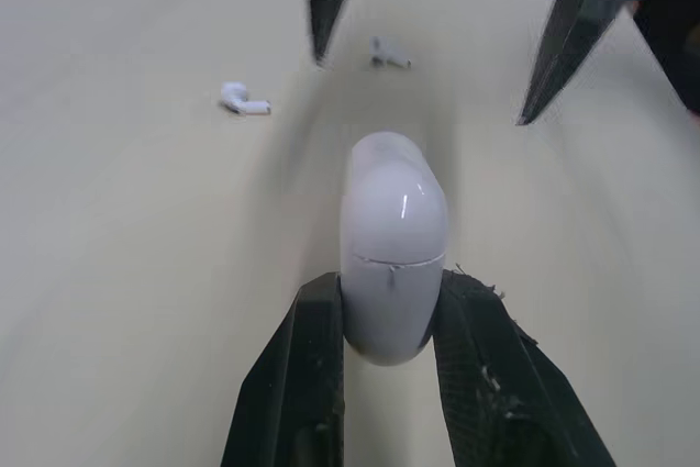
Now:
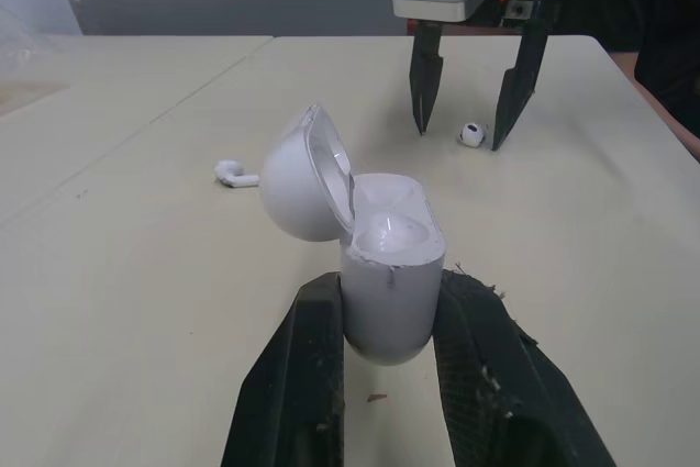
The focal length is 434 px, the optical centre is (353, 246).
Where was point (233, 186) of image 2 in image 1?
[240, 112]
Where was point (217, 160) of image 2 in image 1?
[222, 82]
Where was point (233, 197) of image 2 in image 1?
[240, 125]
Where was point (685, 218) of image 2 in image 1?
out of view
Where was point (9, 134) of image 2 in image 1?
out of view
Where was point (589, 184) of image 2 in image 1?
[611, 132]
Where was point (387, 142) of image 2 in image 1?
[401, 75]
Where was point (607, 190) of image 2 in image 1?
[629, 140]
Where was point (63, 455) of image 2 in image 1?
[70, 386]
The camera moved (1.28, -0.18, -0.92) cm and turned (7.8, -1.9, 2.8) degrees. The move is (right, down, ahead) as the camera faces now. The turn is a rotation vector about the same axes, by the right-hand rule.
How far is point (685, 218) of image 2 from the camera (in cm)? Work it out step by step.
Same point in image 1: out of view, so can't triangulate
Estimated depth ~ 23.3 cm
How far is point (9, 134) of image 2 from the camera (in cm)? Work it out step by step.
Same point in image 1: out of view, so can't triangulate
Estimated depth ~ 35.5 cm
